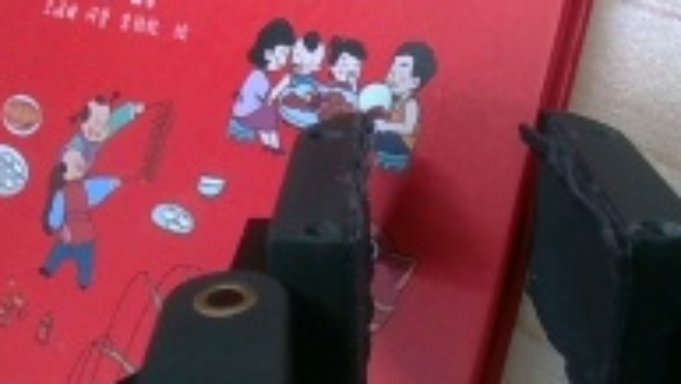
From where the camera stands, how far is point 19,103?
0.16 m

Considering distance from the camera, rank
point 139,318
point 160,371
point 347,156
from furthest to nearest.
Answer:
1. point 139,318
2. point 347,156
3. point 160,371

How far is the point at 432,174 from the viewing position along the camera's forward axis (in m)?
0.10

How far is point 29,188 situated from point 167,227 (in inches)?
1.82

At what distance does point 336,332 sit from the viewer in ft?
0.24

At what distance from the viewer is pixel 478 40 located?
9.8 cm

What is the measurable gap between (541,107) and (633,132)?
0.77 inches

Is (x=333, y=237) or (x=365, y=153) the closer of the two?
(x=333, y=237)

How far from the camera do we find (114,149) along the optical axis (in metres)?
0.15

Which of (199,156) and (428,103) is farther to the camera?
(199,156)

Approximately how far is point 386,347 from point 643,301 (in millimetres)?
42

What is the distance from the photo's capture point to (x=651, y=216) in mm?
67

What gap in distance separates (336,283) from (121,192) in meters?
0.09

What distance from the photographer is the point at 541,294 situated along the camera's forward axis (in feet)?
0.30

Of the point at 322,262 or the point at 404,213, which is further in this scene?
the point at 404,213

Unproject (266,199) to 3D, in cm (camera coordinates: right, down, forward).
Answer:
(-1.1, 0.1, 11.6)

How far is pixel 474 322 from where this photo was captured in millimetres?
97

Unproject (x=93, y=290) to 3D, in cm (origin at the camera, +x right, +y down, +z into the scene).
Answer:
(-4.3, 1.7, 14.0)

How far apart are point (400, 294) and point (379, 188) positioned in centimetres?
1.4

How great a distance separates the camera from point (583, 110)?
0.321 feet

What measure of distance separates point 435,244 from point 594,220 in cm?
3.2

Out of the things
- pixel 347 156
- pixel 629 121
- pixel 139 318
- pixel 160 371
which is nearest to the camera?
pixel 160 371

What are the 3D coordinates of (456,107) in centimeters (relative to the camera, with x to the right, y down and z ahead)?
(1.5, -1.1, 9.9)
